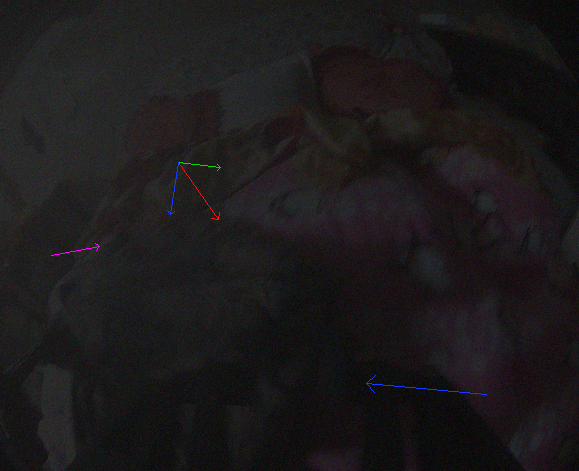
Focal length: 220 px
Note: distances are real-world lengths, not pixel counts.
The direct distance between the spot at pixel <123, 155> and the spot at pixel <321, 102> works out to 0.787 m.
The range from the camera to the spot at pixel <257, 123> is 0.321 m.
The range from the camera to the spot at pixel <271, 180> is 0.241 m.
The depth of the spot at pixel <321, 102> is 0.527 m.
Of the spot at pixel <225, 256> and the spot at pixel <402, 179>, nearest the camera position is the spot at pixel <225, 256>.
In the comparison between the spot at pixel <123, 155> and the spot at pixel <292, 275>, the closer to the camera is the spot at pixel <292, 275>.
